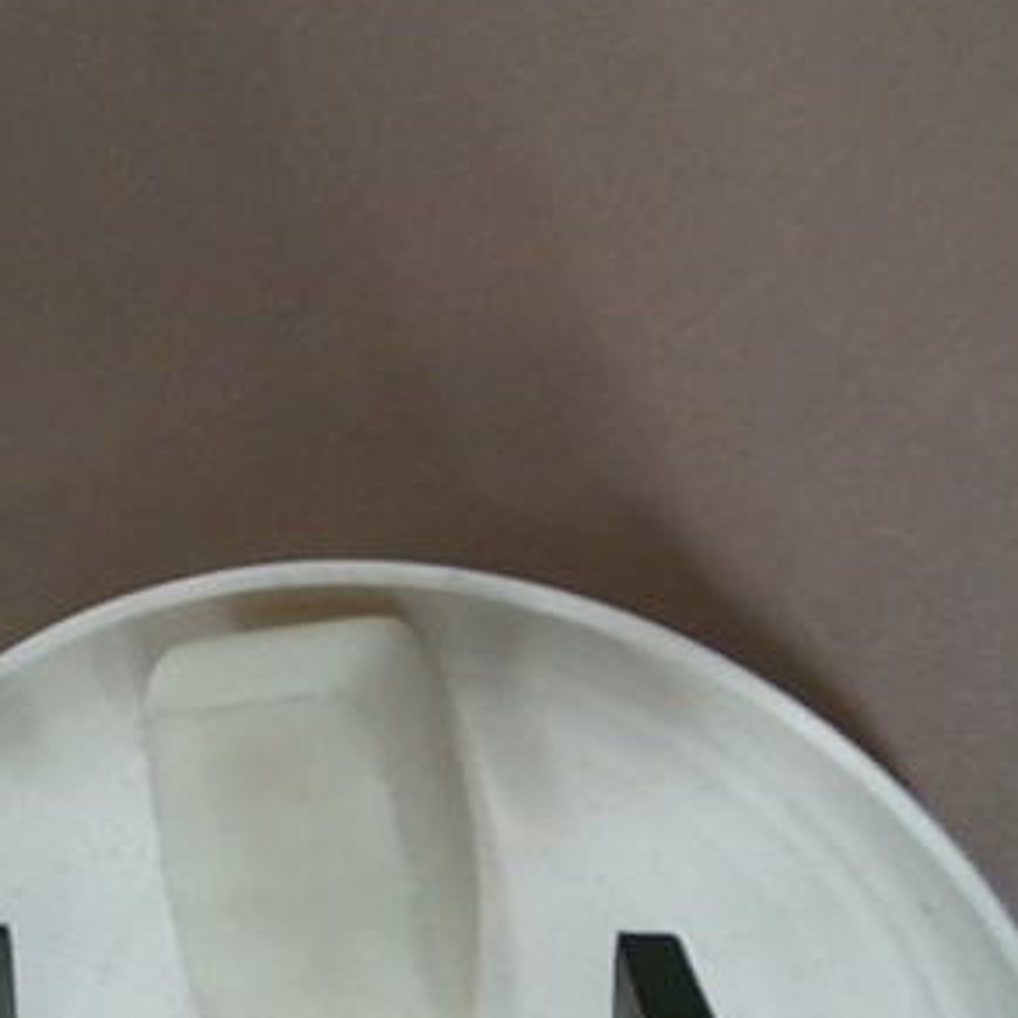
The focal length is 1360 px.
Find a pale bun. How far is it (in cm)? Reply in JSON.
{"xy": [313, 851], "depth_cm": 17.2}
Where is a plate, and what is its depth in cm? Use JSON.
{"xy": [771, 813], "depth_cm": 18.7}
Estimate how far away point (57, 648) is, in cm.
18.3
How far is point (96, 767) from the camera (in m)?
0.202
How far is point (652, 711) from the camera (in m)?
0.188
